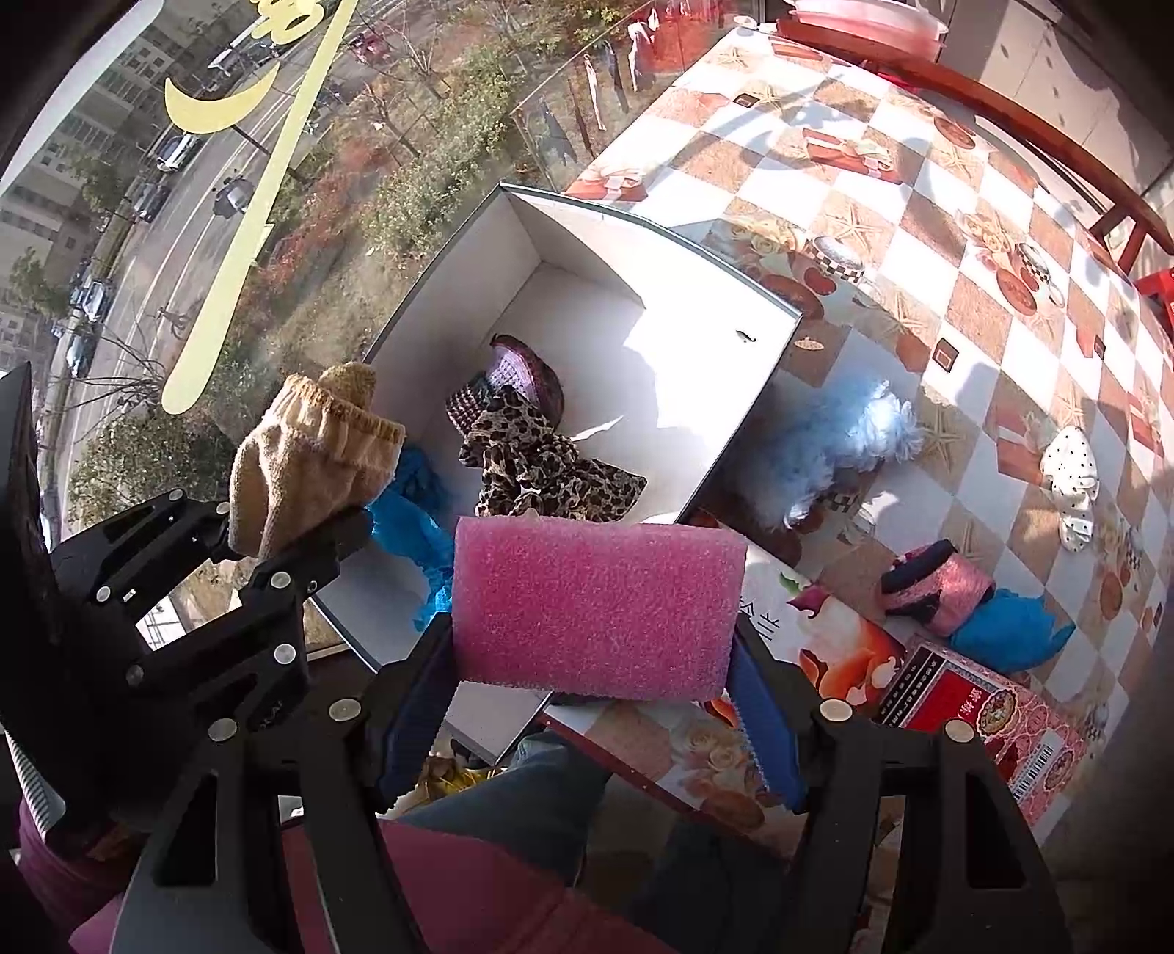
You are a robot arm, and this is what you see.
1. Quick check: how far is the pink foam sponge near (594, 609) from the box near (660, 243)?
20.9 cm or so.
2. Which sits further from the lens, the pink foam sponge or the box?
The box sits farther back.
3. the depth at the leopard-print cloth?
I'd estimate 25.8 cm.
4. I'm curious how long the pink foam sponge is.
Maybe 6.7 cm.
